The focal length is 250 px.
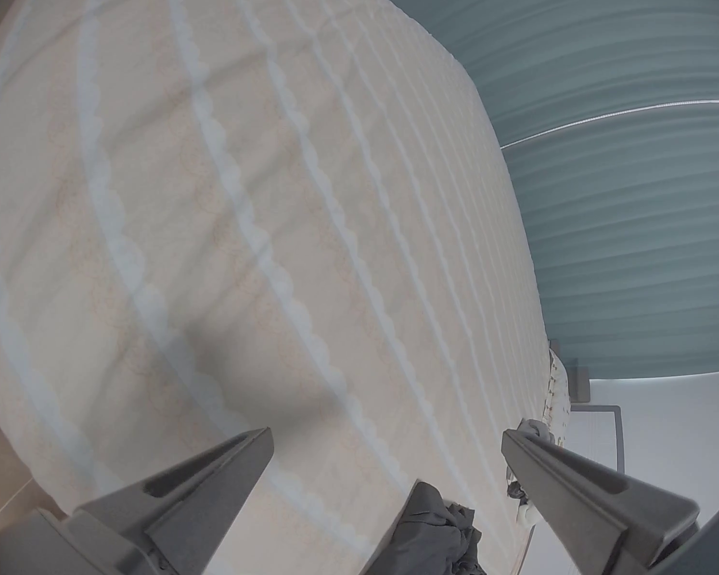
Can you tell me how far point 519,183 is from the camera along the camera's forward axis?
1.251 meters

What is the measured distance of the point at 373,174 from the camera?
10.11 inches

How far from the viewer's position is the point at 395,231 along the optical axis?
268mm

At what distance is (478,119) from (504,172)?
0.279 metres

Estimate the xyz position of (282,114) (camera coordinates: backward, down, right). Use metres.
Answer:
(-0.186, -0.145, -0.066)

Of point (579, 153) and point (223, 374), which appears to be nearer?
point (223, 374)

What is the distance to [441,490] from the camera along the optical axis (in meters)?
0.258

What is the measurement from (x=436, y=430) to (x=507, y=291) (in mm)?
452

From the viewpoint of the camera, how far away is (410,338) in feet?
0.844

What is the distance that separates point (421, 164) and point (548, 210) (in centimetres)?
134.6

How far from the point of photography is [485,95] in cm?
116.0

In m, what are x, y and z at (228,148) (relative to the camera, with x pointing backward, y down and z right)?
(-0.153, -0.096, -0.091)

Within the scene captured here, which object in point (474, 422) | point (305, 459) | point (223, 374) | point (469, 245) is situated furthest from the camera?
point (469, 245)

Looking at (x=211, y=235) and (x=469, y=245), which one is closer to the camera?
(x=211, y=235)

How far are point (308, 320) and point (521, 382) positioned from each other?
2.330 feet

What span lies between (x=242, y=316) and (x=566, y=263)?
1.711 metres

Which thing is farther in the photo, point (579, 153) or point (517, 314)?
point (579, 153)

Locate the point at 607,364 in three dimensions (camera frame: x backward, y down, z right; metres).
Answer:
(-1.197, 0.501, 1.737)

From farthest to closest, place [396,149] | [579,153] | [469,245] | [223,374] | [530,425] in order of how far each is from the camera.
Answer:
1. [579,153]
2. [530,425]
3. [469,245]
4. [396,149]
5. [223,374]

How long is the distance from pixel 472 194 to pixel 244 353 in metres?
0.520

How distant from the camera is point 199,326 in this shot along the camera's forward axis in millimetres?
128

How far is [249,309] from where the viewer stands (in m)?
0.150

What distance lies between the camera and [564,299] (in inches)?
51.02
